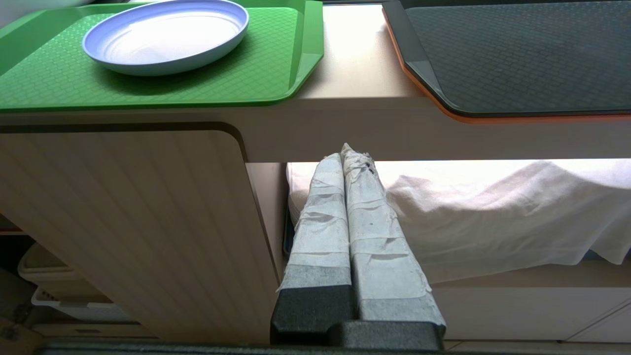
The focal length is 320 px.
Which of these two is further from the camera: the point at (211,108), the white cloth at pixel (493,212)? the white cloth at pixel (493,212)
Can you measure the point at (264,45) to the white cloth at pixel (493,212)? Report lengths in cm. Just about 49.8 cm.
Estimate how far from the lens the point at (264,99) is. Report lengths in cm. Approximately 30.0 cm.
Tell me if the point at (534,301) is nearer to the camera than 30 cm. Nope
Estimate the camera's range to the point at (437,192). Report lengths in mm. Its depth is about 605 mm.
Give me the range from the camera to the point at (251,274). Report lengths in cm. Estimated at 61.4 cm.
